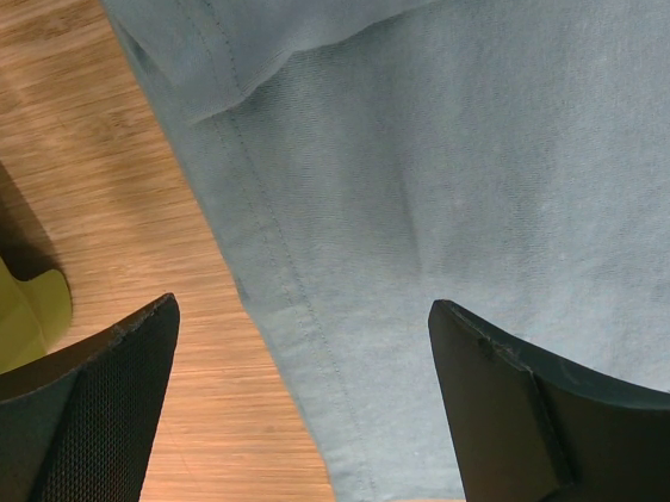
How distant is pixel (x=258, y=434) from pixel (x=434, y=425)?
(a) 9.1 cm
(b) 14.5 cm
a

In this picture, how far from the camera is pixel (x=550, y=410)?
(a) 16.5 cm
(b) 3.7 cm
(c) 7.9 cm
c

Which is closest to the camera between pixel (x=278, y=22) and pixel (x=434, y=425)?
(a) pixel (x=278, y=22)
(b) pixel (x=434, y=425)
a

